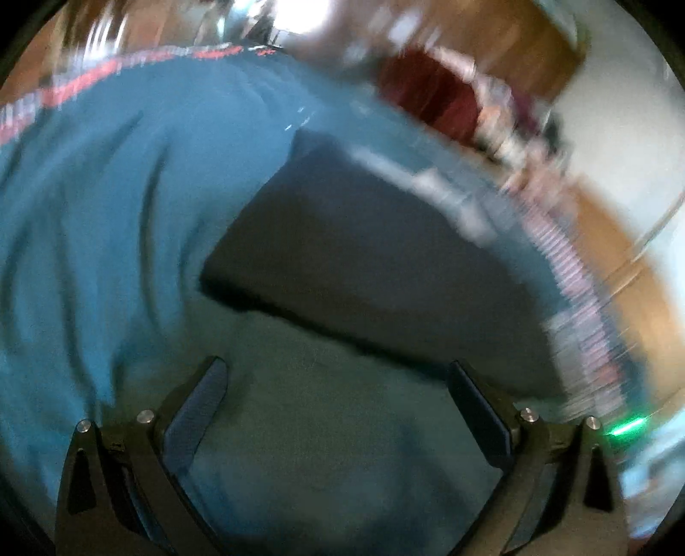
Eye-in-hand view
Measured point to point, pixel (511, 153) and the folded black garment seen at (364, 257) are 161.5 cm apart.
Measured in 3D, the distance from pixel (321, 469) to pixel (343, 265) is 13.7 cm.
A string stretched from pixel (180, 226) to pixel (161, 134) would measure 12.8 cm.
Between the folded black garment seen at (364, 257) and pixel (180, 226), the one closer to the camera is pixel (180, 226).
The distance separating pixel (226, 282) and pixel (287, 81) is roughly 58.1 cm.
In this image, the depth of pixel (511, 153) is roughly 120.2 cm.
